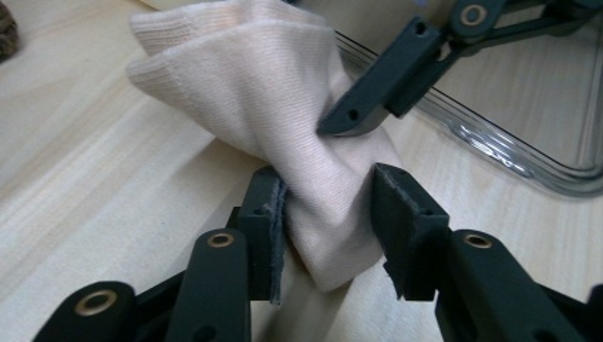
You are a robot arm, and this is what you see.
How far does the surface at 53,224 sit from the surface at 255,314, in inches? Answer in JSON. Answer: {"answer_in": 2.8}
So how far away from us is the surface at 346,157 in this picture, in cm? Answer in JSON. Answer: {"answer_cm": 8.9}
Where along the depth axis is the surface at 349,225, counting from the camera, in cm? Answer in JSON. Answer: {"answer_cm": 8.6}
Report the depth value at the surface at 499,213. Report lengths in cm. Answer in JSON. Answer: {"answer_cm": 13.0}
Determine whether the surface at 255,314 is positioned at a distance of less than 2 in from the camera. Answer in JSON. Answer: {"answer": false}
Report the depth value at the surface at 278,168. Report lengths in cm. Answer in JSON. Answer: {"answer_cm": 8.3}
